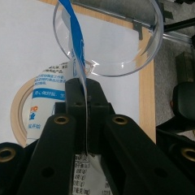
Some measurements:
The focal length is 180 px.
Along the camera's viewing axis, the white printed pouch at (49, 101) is 121 millimetres out.
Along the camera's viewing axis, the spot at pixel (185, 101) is 402 millimetres out.
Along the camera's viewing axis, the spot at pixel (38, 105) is 119 millimetres out.
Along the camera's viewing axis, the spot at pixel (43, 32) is 282 millimetres out.
